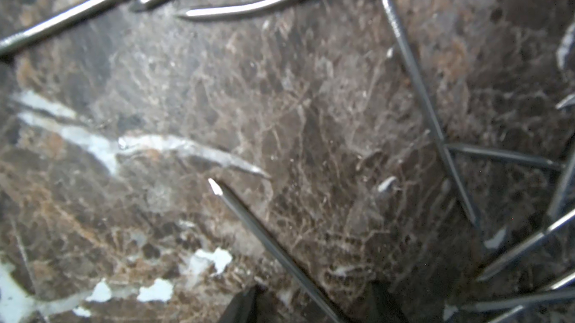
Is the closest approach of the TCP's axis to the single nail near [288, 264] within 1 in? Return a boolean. true
